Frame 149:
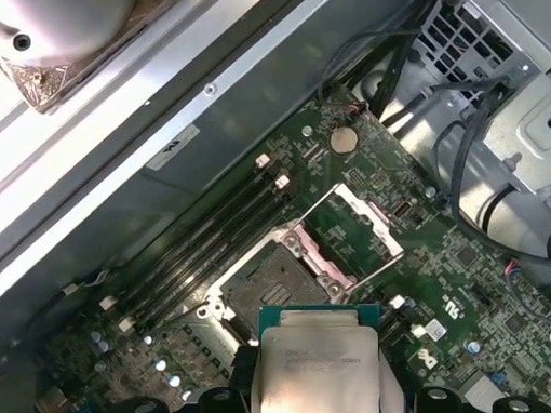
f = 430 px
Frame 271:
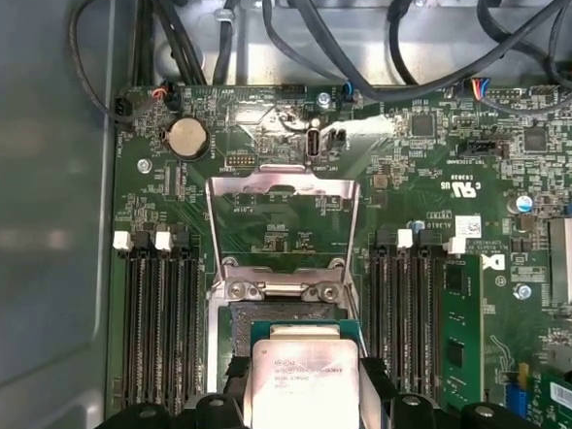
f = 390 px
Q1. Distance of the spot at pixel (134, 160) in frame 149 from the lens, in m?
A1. 0.171

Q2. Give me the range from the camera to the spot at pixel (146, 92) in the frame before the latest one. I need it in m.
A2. 0.353

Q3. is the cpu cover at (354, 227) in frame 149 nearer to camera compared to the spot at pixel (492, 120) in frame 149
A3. Nope

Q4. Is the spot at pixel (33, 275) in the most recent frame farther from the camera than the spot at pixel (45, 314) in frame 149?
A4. Nope

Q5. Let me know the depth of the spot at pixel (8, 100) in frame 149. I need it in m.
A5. 0.363

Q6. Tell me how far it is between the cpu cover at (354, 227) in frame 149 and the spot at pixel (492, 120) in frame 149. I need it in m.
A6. 0.120

